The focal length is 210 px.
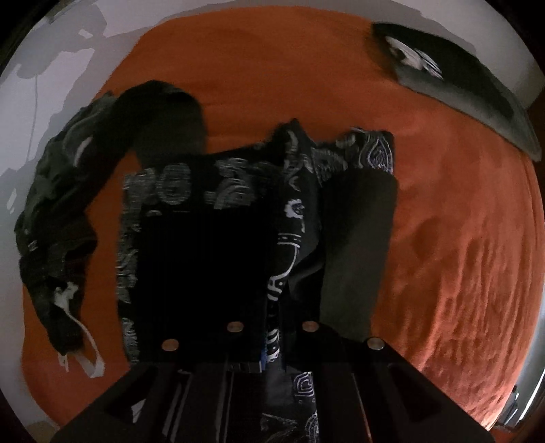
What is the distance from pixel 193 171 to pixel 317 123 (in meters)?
0.185

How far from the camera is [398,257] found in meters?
0.226

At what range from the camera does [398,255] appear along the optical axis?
0.742 feet

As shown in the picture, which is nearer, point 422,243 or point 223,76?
point 422,243

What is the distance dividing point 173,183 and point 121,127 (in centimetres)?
16.9

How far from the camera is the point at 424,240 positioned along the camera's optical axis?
0.738 feet

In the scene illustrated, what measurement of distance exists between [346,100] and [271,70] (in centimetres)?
14.7

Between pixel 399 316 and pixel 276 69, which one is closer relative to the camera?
pixel 399 316

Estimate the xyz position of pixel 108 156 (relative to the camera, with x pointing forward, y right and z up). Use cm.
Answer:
(27.1, -29.2, 13.1)

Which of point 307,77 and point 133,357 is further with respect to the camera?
point 307,77

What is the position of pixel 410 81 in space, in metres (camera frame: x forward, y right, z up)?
(0.250, 0.251, 0.273)

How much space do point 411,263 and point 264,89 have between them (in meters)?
0.339

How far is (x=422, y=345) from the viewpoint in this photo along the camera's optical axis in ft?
0.638

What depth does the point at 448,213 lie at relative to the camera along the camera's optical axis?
8.90 inches

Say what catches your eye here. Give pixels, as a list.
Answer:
- white drawstring [66, 296]

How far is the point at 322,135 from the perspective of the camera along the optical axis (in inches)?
10.47

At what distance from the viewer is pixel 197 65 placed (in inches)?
12.62

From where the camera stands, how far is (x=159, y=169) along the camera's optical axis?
25.0 cm
